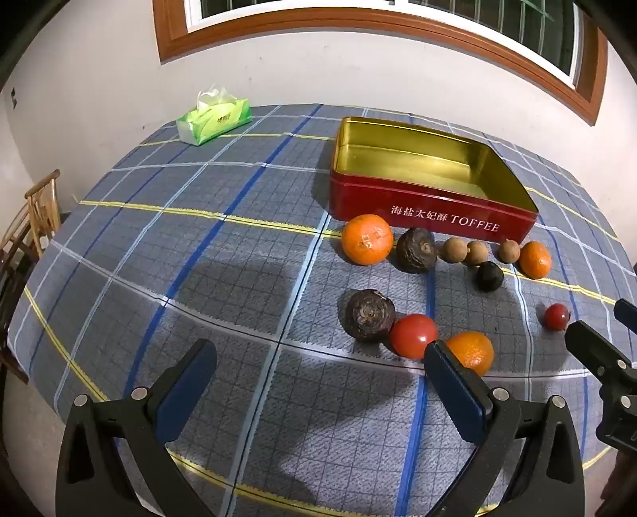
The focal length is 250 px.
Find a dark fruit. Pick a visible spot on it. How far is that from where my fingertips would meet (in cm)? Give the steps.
Where the fingertips would meet: pixel (319, 332), depth ≈ 13.1 cm
Dark fruit: pixel (370, 313), depth ≈ 15.3 cm
Forward = object depth - fingertip depth = 15.3 - 13.1 = 2.2 cm
Right of the fingertips ≈ 3.2 cm
Down from the fingertips ≈ -0.6 cm
Straight-line distance = √(forward² + right² + down²) = √(2.2² + 3.2² + (-0.6)²) = 3.9 cm
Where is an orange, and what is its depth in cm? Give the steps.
Position in the image: (366, 238)
Opposite edges: (342, 247), (391, 231)
Apparent size = √((391 - 342)² + (247 - 231)²) = 52 px
Actual size ≈ 4.1 cm
Depth = focal length × actual size / apparent size = 250 × 4.1 / 52 = 19.7 cm
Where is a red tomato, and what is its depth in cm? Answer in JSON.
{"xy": [412, 333], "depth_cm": 13.9}
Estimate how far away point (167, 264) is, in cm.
20.5
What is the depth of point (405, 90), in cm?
51.9
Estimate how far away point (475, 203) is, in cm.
18.8
